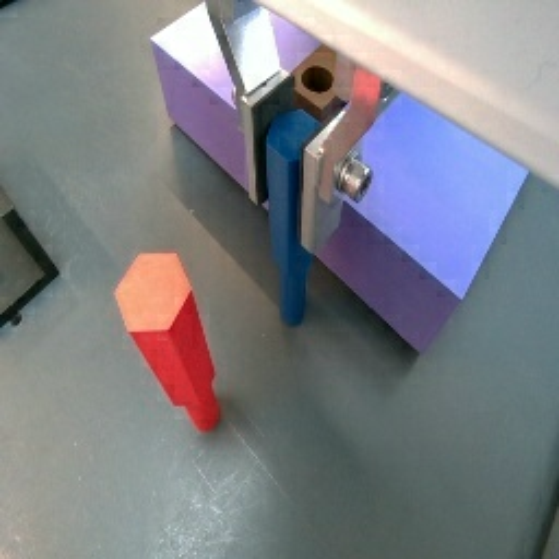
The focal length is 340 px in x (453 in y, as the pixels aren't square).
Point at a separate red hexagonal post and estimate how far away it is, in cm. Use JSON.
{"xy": [171, 335], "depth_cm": 9.8}
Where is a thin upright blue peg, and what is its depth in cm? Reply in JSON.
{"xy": [291, 230], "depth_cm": 15.2}
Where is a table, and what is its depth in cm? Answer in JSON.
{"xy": [396, 459], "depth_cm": 17.6}
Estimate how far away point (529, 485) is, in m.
0.17
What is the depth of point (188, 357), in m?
0.11
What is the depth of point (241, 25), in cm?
12.2
